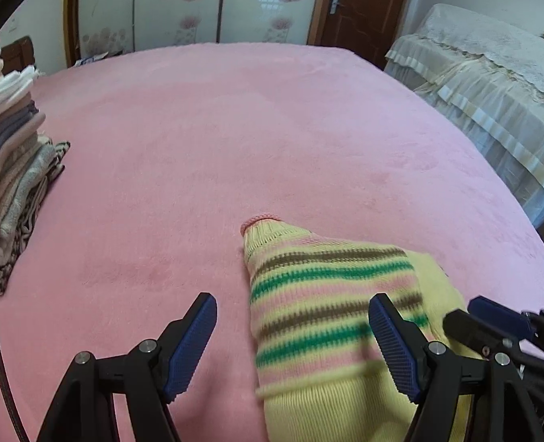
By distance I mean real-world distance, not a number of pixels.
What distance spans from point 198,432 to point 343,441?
3.92 inches

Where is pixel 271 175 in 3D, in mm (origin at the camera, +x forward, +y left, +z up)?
(301, 1, 56)

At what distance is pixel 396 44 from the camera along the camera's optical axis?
1311 mm

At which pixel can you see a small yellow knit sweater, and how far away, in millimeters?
(331,302), 135 millimeters

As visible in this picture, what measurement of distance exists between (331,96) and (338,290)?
521 mm

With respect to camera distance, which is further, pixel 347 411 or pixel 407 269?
pixel 407 269

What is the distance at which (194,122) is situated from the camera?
1.269 ft

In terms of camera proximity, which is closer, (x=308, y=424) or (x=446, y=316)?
(x=308, y=424)

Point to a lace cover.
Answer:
[512, 93]

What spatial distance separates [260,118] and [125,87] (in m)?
0.490

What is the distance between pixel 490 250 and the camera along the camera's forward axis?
24.9 centimetres

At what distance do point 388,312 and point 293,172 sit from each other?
239mm

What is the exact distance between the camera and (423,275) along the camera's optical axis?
6.25 inches

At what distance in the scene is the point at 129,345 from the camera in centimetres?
15.6

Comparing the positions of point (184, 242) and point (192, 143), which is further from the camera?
point (192, 143)

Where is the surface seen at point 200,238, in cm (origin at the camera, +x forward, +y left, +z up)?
(23.1, 6.8, -1.7)

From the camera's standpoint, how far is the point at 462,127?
884 mm

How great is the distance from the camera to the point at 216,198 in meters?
0.268

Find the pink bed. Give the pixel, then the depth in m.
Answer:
[250,120], 0.399 m

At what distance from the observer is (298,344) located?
12.2cm
